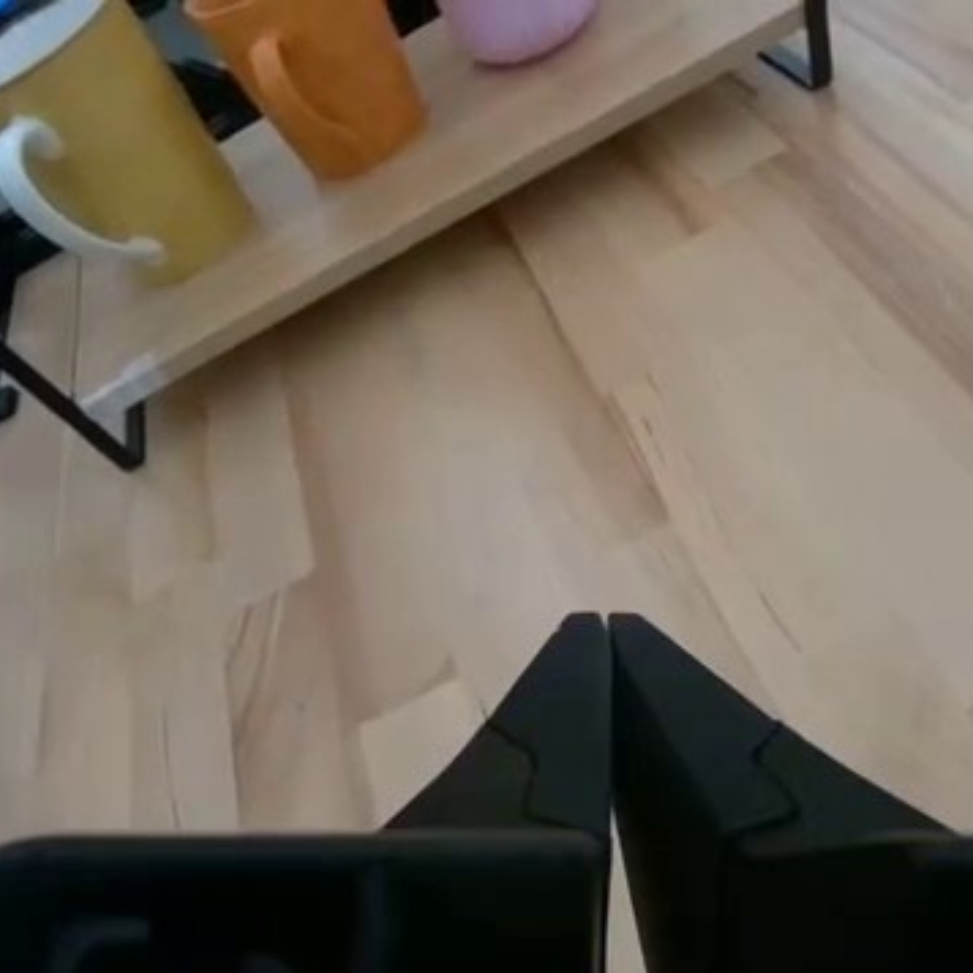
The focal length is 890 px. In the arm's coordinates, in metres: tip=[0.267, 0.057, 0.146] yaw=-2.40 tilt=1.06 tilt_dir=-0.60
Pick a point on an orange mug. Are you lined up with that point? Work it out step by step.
Orange mug: pixel (312, 53)
Where the gripper would land if lowered vertically: (803, 933)
Error right in the picture ≈ -0.139 m
Error up in the picture ≈ 0.352 m
Picture right, in the arm's axes = (cos(yaw), sin(yaw)) = (cos(-2.40), sin(-2.40)) = (-0.737, -0.675)
Picture up, in the arm's axes = (-sin(yaw), cos(yaw)) = (0.675, -0.737)
Move = error right × picture right + error up × picture up = -0.139 × (-0.737, -0.675) + 0.352 × (0.675, -0.737) = (0.340, -0.166) m
Target = tip + move = (0.267, 0.057) + (0.340, -0.166) = (0.607, -0.109) m
Length of the move = √(0.340² + (-0.166)²) = 0.378 m
Lined up (within 0.02 m)? 0.378 ≥ 0.02, so no
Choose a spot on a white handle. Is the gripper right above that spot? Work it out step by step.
White handle: pixel (28, 134)
Where the gripper would land if lowered vertically: (803, 933)
Error right in the picture ≈ -0.252 m
Error up in the picture ≈ 0.303 m
Picture right, in the arm's axes = (cos(yaw), sin(yaw)) = (cos(-2.40), sin(-2.40)) = (-0.737, -0.675)
Picture up, in the arm's axes = (-sin(yaw), cos(yaw)) = (0.675, -0.737)
Move = error right × picture right + error up × picture up = -0.252 × (-0.737, -0.675) + 0.303 × (0.675, -0.737) = (0.390, -0.053) m
Target = tip + move = (0.267, 0.057) + (0.390, -0.053) = (0.657, 0.004) m
Length of the move = √(0.390² + (-0.053)²) = 0.394 m
Lined up (within 0.02 m)? 0.394 ≥ 0.02, so no
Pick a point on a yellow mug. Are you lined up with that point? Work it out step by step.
Yellow mug: pixel (107, 162)
Where the gripper would land if lowered vertically: (803, 933)
Error right in the picture ≈ -0.241 m
Error up in the picture ≈ 0.319 m
Picture right, in the arm's axes = (cos(yaw), sin(yaw)) = (cos(-2.40), sin(-2.40)) = (-0.737, -0.675)
Picture up, in the arm's axes = (-sin(yaw), cos(yaw)) = (0.675, -0.737)
Move = error right × picture right + error up × picture up = -0.241 × (-0.737, -0.675) + 0.319 × (0.675, -0.737) = (0.393, -0.072) m
Target = tip + move = (0.267, 0.057) + (0.393, -0.072) = (0.660, -0.015) m
Length of the move = √(0.393² + (-0.072)²) = 0.400 m
Lined up (within 0.02 m)? 0.400 ≥ 0.02, so no
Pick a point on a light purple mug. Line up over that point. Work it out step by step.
Light purple mug: pixel (513, 39)
Where the gripper would land if lowered vertically: (803, 933)
Error right in the picture ≈ -0.062 m
Error up in the picture ≈ 0.404 m
Picture right, in the arm's axes = (cos(yaw), sin(yaw)) = (cos(-2.40), sin(-2.40)) = (-0.737, -0.675)
Picture up, in the arm's axes = (-sin(yaw), cos(yaw)) = (0.675, -0.737)
Move = error right × picture right + error up × picture up = -0.062 × (-0.737, -0.675) + 0.404 × (0.675, -0.737) = (0.318, -0.256) m
Target = tip + move = (0.267, 0.057) + (0.318, -0.256) = (0.585, -0.199) m
Length of the move = √(0.318² + (-0.256)²) = 0.408 m
Lined up already (within 0.02 m)? 0.408 ≥ 0.02, so no
